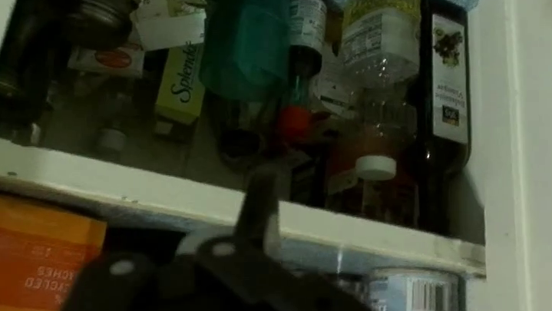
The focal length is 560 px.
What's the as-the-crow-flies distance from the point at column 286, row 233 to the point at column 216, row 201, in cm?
approx. 6.3cm
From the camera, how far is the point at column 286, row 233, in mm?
approx. 421mm
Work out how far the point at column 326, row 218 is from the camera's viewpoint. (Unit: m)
approx. 0.433m
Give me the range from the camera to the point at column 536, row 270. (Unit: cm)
approx. 41.5cm
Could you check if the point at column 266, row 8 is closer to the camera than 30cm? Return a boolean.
false
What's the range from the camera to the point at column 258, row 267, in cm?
approx. 11.0cm
